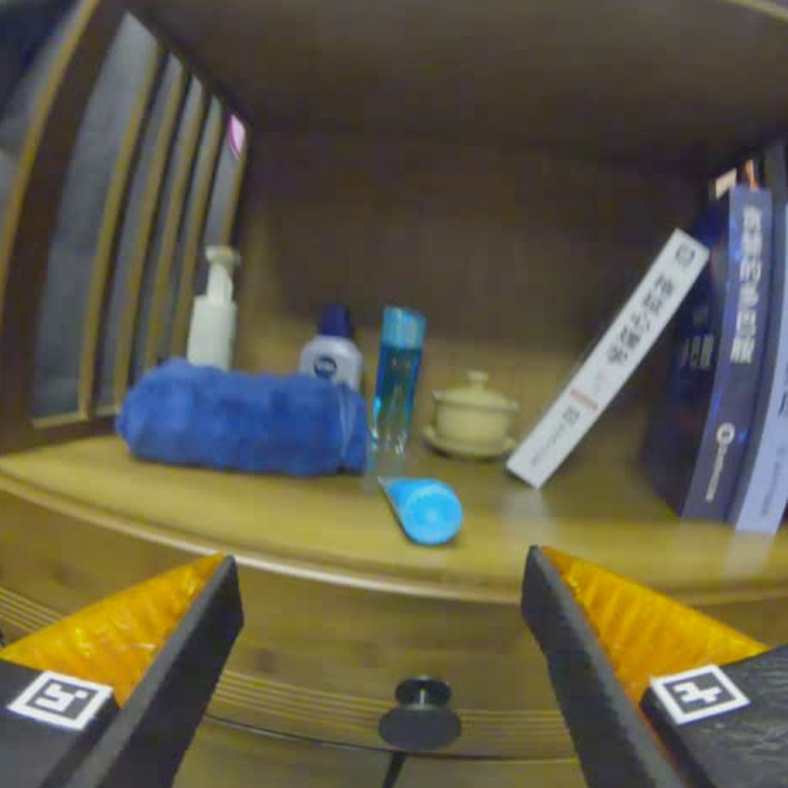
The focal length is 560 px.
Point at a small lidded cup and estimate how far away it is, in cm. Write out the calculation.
Pixel: (472, 412)
Edges: (431, 409), (514, 421)
Size in pixels = √((514 - 431)² + (421 - 409)²) = 84 px
Real size ≈ 7.4 cm
Depth = focal length × real size / size in pixels = 560 × 7.4 / 84 = 49.3 cm
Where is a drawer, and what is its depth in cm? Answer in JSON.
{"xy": [309, 668], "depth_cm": 23.2}
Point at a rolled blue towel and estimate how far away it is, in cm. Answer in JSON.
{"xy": [244, 418], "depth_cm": 34.8}
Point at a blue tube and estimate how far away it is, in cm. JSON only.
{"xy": [423, 509], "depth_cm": 26.4}
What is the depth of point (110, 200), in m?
0.365
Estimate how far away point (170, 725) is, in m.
0.074
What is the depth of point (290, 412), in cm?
36.2
